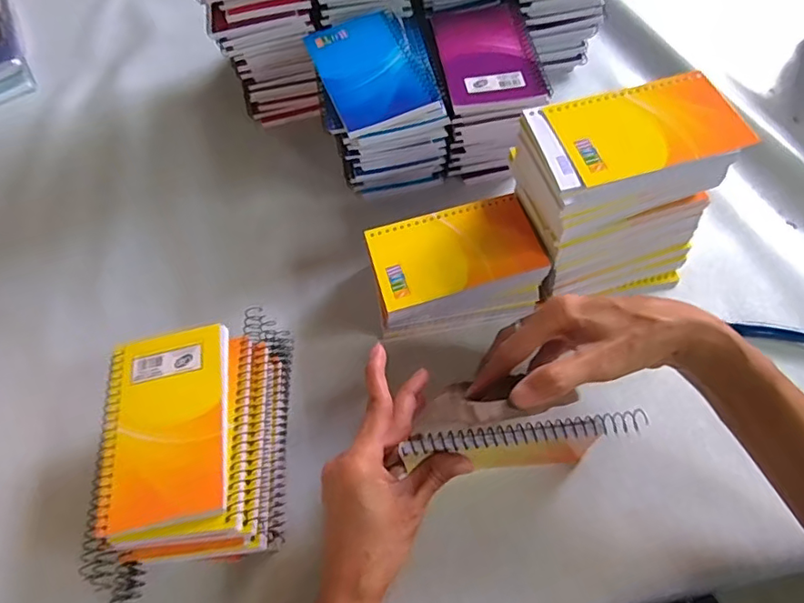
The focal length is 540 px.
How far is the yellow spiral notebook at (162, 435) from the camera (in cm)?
37.2
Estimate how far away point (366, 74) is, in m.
0.463
